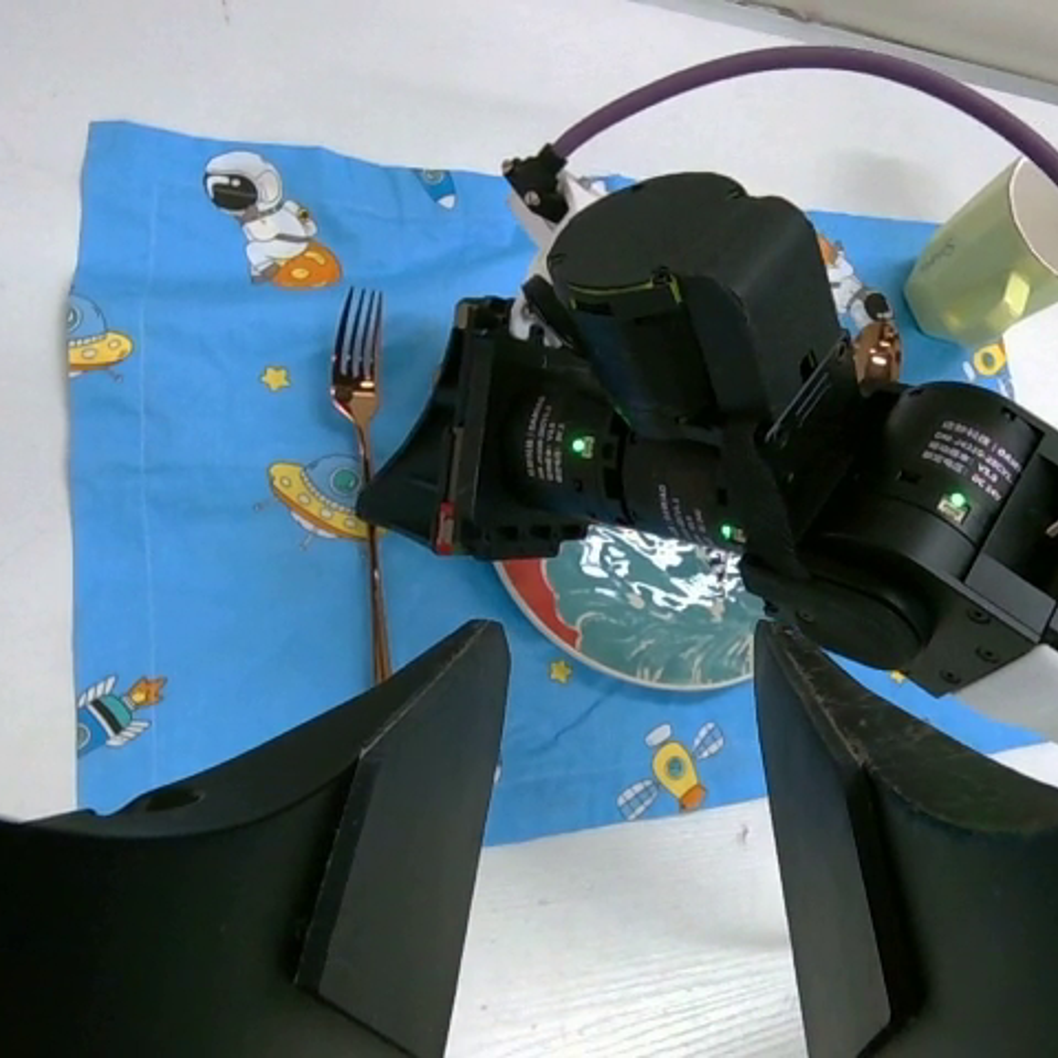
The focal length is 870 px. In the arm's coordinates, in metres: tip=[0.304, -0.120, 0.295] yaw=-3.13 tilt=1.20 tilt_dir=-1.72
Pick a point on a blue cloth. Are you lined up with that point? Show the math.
Blue cloth: pixel (219, 611)
Where the gripper would land if it went straight down: (423, 731)
Gap right in the image ≈ -0.092 m
Gap up in the image ≈ 0.049 m
Image right, in the arm's axes = (cos(yaw), sin(yaw)) = (cos(-3.13), sin(-3.13)) = (-1.000, -0.012)
Image up, in the arm's axes = (-sin(yaw), cos(yaw)) = (0.012, -1.000)
Move = gap right · image right + gap up · image up = -0.092 · (-1.000, -0.012) + 0.049 · (0.012, -1.000) = (0.093, -0.048) m
Target = tip + move = (0.304, -0.120) + (0.093, -0.048) = (0.397, -0.168) m
Distance to move = √(0.093² + (-0.048)²) = 0.105 m
Lined up (within 0.02 m)? 0.105 ≥ 0.02, so no
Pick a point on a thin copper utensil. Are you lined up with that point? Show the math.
Thin copper utensil: pixel (360, 320)
Where the gripper would land if it went straight down: (423, 731)
Gap right in the image ≈ -0.047 m
Gap up in the image ≈ 0.194 m
Image right, in the arm's axes = (cos(yaw), sin(yaw)) = (cos(-3.13), sin(-3.13)) = (-1.000, -0.012)
Image up, in the arm's axes = (-sin(yaw), cos(yaw)) = (0.012, -1.000)
Move = gap right · image right + gap up · image up = -0.047 · (-1.000, -0.012) + 0.194 · (0.012, -1.000) = (0.049, -0.193) m
Target = tip + move = (0.304, -0.120) + (0.049, -0.193) = (0.353, -0.313) m
Distance to move = √(0.049² + (-0.193)²) = 0.199 m
Lined up (within 0.02 m)? 0.199 ≥ 0.02, so no
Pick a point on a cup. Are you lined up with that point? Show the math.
Cup: pixel (1017, 247)
Where the gripper would land if it went straight down: (423, 731)
Gap right in the image ≈ 0.290 m
Gap up in the image ≈ 0.262 m
Image right, in the arm's axes = (cos(yaw), sin(yaw)) = (cos(-3.13), sin(-3.13)) = (-1.000, -0.012)
Image up, in the arm's axes = (-sin(yaw), cos(yaw)) = (0.012, -1.000)
Move = gap right · image right + gap up · image up = 0.290 · (-1.000, -0.012) + 0.262 · (0.012, -1.000) = (-0.287, -0.265) m
Target = tip + move = (0.304, -0.120) + (-0.287, -0.265) = (0.017, -0.385) m
Distance to move = √((-0.287)² + (-0.265)²) = 0.391 m
Lined up (within 0.02 m)? 0.391 ≥ 0.02, so no
